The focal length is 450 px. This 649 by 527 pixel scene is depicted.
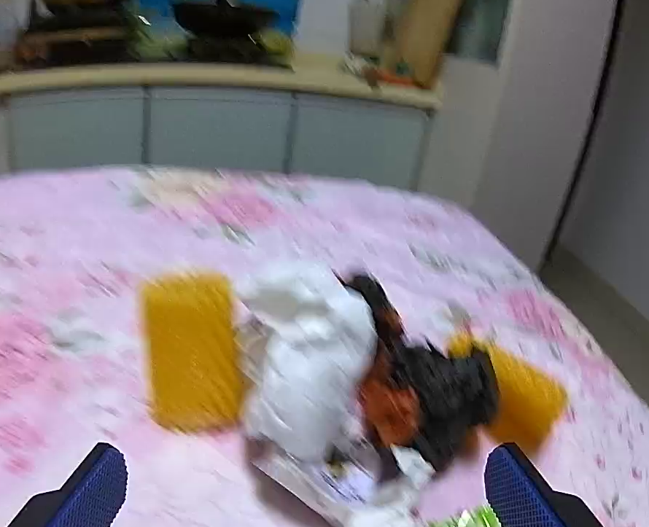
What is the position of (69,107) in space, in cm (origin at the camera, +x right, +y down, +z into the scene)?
(-59.7, -39.5, 91.0)

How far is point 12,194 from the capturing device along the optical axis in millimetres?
389

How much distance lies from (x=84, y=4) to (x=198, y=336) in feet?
4.03

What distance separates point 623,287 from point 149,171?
2298 millimetres

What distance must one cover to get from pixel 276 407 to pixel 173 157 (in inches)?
39.83

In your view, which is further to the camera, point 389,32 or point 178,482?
point 389,32

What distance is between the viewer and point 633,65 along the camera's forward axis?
1.76 m

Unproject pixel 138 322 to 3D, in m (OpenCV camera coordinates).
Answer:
(-0.120, 0.036, 0.273)

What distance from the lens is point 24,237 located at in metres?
0.33

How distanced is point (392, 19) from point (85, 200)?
139.1 cm

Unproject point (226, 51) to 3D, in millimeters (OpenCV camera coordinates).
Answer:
(-277, -635, 1205)

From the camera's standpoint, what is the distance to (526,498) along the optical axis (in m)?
0.08

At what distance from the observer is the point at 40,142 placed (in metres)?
0.92

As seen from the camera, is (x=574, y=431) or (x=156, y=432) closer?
(x=156, y=432)

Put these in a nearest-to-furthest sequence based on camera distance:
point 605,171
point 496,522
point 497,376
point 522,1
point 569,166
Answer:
point 496,522 → point 497,376 → point 522,1 → point 569,166 → point 605,171

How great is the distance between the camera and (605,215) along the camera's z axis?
6.805 feet

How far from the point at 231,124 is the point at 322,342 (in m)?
0.99

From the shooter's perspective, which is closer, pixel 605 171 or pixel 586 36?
pixel 586 36

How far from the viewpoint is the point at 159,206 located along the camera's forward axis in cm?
41.8

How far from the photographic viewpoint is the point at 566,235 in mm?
2361

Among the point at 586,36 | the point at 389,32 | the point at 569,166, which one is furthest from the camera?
the point at 389,32

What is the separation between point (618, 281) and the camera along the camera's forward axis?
1998 millimetres

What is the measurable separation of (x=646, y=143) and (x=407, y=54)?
1462mm
